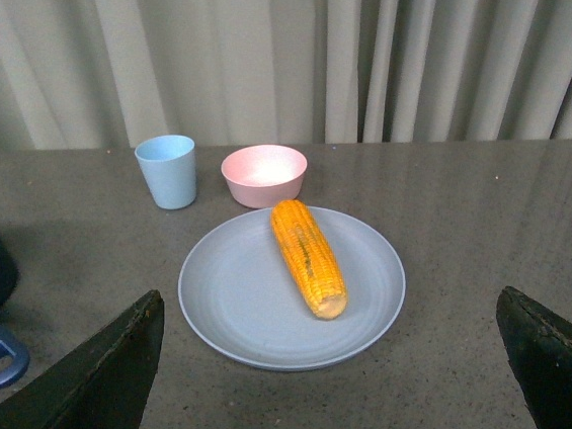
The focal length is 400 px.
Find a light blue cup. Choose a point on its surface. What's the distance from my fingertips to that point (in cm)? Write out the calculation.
Where the fingertips would meet: at (327, 299), depth ≈ 10.0 cm
Light blue cup: at (166, 186), depth ≈ 51.9 cm
Ahead = object depth - fingertip depth = 51.9 - 10.0 = 41.9 cm
Right of the fingertips ≈ -17.4 cm
Down from the fingertips ≈ -5.2 cm
Total distance = √(ahead² + right² + down²) = √(41.9² + (-17.4)² + (-5.2)²) = 45.7 cm
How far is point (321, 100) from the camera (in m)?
0.70
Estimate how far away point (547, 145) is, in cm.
70.2
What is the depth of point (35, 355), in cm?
35.5
